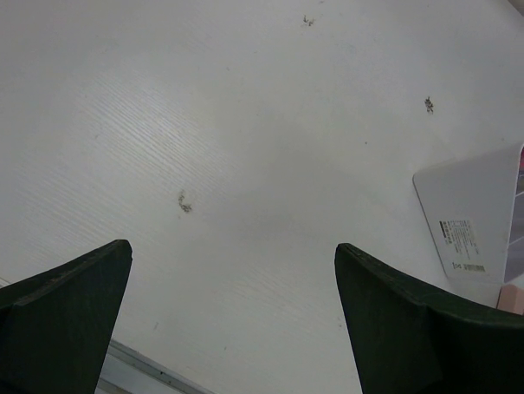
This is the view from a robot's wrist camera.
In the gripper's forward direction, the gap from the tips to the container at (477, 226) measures 137 millimetres.
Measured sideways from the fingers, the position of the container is 260 millimetres right.
